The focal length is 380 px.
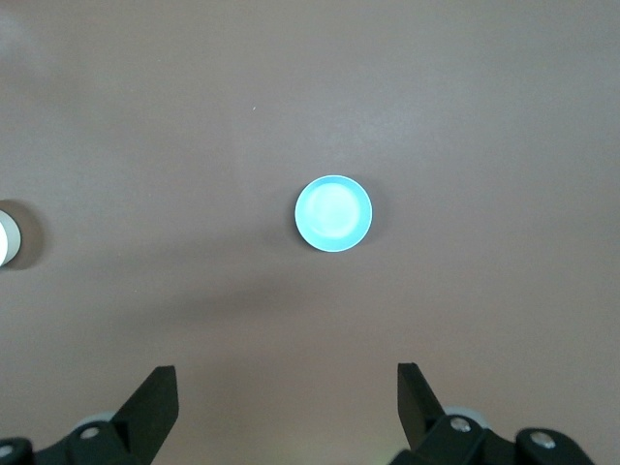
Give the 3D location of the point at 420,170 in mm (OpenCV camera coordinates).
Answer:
(180, -106, 621)

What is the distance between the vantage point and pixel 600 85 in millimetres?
600

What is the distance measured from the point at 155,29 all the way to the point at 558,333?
2.805 ft

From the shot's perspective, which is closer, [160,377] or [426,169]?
[160,377]

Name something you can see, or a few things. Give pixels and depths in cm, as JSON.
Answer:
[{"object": "blue bowl", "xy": [332, 214], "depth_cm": 63.1}]

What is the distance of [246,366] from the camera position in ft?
2.200

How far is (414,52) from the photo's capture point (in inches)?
23.36

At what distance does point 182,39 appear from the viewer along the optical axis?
0.590 m

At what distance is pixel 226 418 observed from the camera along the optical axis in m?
0.685

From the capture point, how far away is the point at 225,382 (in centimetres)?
67.4

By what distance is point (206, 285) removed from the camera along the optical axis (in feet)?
2.131

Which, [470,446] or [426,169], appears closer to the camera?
[470,446]

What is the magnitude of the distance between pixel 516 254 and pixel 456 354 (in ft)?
0.672

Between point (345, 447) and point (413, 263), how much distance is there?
1.204 feet

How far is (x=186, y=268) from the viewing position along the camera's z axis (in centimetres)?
64.5

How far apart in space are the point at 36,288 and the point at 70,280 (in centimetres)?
6.3

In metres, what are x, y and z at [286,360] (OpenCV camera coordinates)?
(-0.047, 0.227, 0.669)

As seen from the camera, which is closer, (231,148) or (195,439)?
(231,148)
